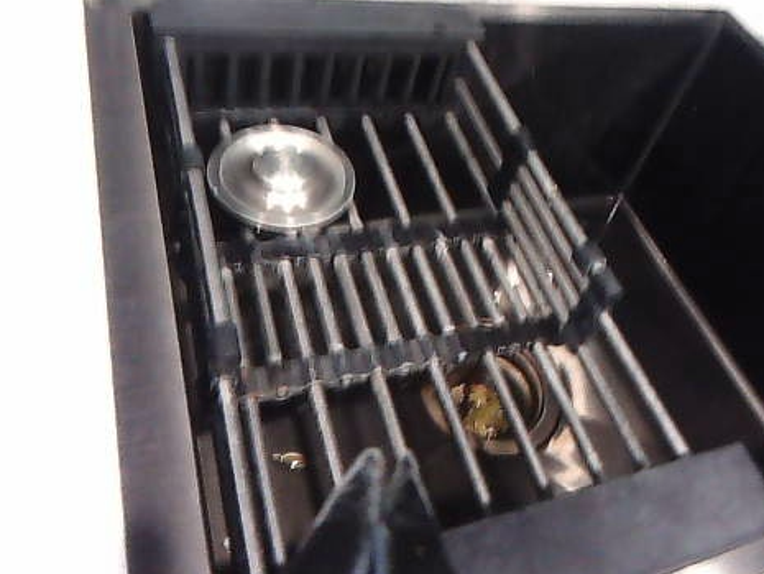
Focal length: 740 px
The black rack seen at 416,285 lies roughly 35.0 cm from the fingertips.
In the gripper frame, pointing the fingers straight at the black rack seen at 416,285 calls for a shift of 2.0 cm left and 18.7 cm down.
